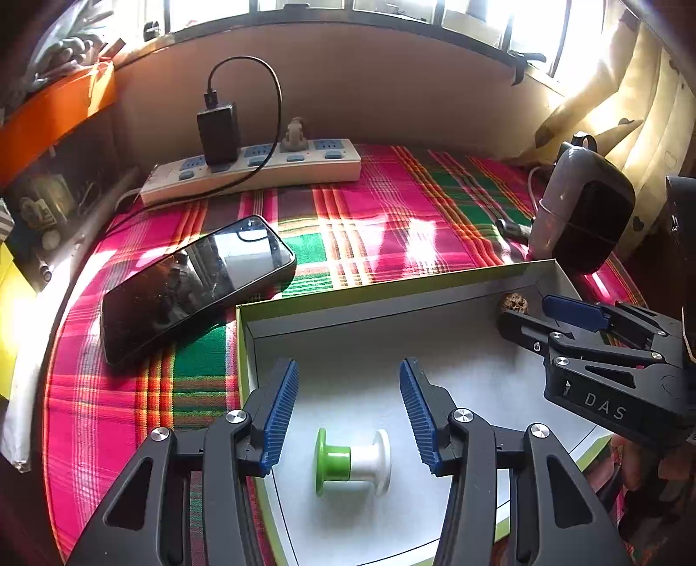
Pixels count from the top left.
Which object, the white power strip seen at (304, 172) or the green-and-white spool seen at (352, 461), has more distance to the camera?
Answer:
the white power strip
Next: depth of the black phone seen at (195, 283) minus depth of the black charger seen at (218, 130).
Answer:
approx. -47 millimeters
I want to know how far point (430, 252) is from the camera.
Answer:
approx. 213 millimeters
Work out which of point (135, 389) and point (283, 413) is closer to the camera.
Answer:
point (283, 413)
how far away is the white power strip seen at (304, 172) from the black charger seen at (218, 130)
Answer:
approx. 105 millimeters
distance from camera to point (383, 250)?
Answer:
approx. 207 millimeters
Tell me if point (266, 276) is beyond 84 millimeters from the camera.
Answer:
yep
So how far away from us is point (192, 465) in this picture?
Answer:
approx. 61 millimeters
